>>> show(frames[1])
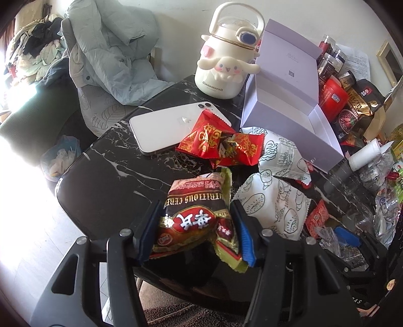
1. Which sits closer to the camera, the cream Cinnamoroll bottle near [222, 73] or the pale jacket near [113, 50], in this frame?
the cream Cinnamoroll bottle
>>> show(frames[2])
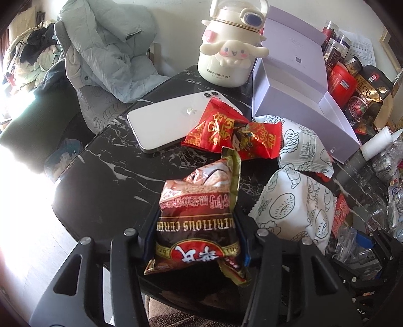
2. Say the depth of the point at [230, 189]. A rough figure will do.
about 93 millimetres
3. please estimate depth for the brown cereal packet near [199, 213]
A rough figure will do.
about 77 millimetres
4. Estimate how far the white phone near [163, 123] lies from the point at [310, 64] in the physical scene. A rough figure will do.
about 445 millimetres
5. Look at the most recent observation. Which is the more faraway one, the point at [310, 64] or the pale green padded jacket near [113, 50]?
the pale green padded jacket near [113, 50]
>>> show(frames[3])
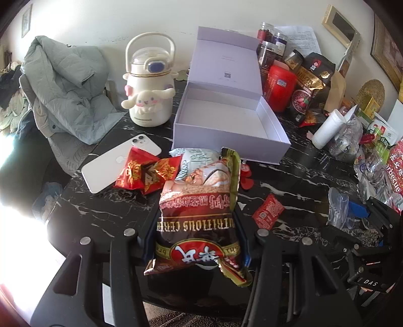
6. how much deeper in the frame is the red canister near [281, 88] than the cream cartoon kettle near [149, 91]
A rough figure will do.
about 164 millimetres
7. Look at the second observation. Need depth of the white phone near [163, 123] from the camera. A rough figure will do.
about 172 millimetres
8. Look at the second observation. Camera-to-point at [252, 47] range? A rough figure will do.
about 167 millimetres
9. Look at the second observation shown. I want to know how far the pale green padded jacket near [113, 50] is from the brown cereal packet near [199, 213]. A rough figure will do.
about 712 millimetres
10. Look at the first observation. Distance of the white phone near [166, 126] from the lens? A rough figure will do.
about 206 millimetres
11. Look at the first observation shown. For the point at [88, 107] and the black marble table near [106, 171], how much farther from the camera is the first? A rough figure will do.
about 359 millimetres
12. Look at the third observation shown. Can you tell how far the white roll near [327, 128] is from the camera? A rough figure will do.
about 326 millimetres
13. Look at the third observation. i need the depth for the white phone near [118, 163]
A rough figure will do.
about 241 millimetres
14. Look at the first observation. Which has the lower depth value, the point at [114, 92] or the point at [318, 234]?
the point at [318, 234]
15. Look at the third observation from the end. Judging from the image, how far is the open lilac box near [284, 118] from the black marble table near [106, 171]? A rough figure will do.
about 261 millimetres
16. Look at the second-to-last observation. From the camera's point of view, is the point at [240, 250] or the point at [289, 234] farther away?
the point at [289, 234]
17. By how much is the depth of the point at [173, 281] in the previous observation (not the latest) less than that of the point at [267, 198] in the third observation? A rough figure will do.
140 millimetres
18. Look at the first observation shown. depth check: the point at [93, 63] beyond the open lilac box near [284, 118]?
yes
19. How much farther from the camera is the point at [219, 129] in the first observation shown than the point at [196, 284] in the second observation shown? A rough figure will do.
84 millimetres
